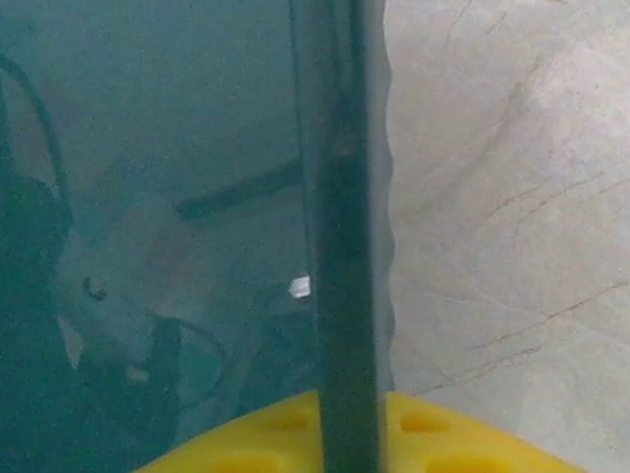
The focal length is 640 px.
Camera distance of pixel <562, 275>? 18.9 centimetres.
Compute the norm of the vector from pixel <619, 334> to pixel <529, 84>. 7.8 centimetres.
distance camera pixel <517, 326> 19.5 centimetres.
